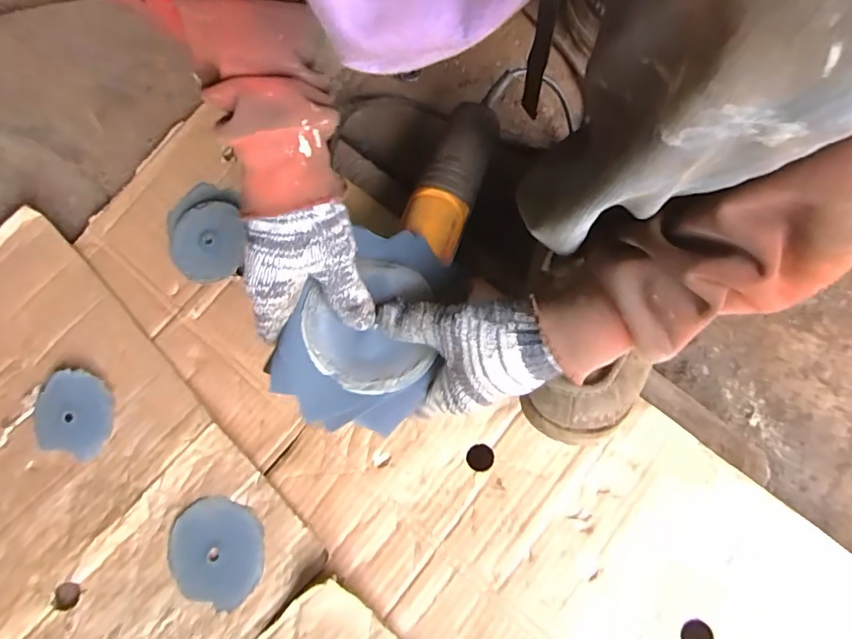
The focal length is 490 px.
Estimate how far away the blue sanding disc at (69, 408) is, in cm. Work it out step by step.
Edge pixels: (77, 367), (77, 458)
Actual size ≈ 8.9 cm
Apparent size = 458 − 367 = 91 px
Depth = focal length × actual size / apparent size = 490 × 8.9 / 91 = 47.9 cm
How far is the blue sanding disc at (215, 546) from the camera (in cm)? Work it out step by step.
Edge pixels: (217, 495), (217, 610)
Actual size ≈ 10.4 cm
Apparent size = 610 − 495 = 115 px
Depth = focal length × actual size / apparent size = 490 × 10.4 / 115 = 44.3 cm
